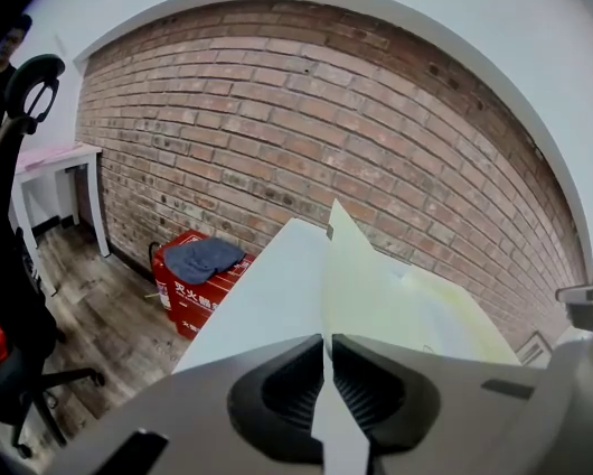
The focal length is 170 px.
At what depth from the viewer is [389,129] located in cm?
41.5

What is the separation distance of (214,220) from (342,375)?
27.49 inches

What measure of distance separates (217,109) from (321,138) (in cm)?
38.1

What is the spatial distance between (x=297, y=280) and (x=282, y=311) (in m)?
0.08

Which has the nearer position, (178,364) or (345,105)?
(178,364)

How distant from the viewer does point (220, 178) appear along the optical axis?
593 mm

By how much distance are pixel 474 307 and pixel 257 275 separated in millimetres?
764

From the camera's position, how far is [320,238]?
49.2 centimetres

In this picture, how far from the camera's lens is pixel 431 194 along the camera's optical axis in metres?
0.44

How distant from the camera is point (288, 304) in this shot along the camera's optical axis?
0.783 feet

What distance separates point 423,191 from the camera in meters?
0.45

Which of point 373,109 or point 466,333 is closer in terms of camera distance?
point 466,333

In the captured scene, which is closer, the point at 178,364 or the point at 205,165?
the point at 178,364

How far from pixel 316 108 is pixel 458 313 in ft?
2.49

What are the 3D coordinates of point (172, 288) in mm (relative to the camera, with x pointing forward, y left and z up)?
(575, 482, -184)

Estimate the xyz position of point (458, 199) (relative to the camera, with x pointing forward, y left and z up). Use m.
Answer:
(0.420, -0.540, 0.144)

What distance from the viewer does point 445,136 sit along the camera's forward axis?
0.37 m

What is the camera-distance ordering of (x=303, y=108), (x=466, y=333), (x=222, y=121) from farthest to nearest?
(x=222, y=121) → (x=303, y=108) → (x=466, y=333)

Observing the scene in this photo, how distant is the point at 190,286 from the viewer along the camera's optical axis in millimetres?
529

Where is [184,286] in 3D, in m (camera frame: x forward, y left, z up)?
(0.541, 0.402, -0.162)

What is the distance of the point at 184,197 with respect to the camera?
658mm

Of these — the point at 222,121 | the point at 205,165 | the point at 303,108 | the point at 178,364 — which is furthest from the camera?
the point at 205,165

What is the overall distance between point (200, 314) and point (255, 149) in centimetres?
62.8
